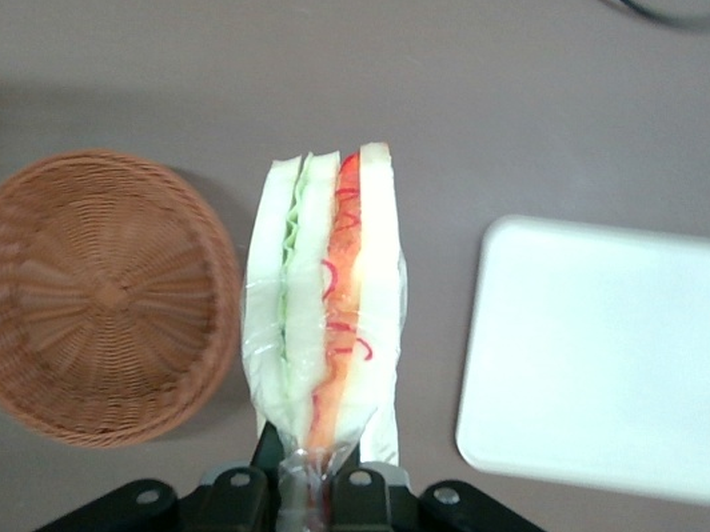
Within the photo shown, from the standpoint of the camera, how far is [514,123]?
0.53 meters

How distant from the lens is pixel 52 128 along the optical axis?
0.55 meters

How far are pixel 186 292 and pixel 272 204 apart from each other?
402 mm

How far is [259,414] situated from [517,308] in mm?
438

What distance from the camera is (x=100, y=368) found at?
543mm

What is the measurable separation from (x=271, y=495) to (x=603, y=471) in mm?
527

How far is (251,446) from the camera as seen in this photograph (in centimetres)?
55.2

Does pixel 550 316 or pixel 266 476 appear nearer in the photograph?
pixel 266 476

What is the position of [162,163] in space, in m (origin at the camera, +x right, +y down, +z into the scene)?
(-0.203, -0.108, 0.545)

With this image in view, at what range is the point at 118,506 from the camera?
0.340 ft

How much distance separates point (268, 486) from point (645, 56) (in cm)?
57.9

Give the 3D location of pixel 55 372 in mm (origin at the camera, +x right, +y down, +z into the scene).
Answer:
(-318, 113, 545)

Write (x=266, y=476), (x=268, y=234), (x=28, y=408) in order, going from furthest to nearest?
(x=28, y=408), (x=268, y=234), (x=266, y=476)

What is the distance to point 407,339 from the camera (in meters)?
0.54

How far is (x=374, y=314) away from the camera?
14.3 centimetres

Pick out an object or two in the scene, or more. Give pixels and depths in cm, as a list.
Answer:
- sandwich (327, 304): 14.3 cm

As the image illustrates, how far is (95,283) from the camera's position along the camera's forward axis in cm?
54.4

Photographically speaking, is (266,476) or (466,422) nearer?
(266,476)
